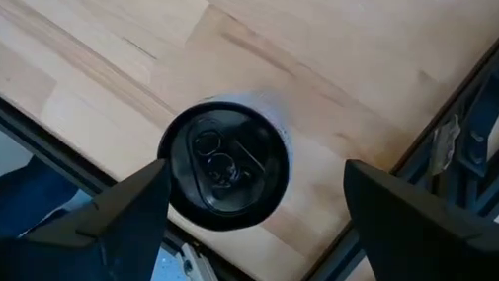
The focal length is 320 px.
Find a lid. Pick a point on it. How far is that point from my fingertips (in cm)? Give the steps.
Where the fingertips would meet: at (265, 173), depth ≈ 10.9 cm
Lid: at (223, 147), depth ≈ 13.2 cm
Ahead = object depth - fingertip depth = 13.2 - 10.9 = 2.3 cm
Right of the fingertips ≈ -1.5 cm
Down from the fingertips ≈ -0.6 cm
Total distance = sqrt(ahead^2 + right^2 + down^2) = sqrt(2.3^2 + (-1.5)^2 + (-0.6)^2) = 2.8 cm
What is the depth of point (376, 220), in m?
0.090
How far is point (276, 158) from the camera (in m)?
0.131
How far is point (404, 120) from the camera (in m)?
0.265
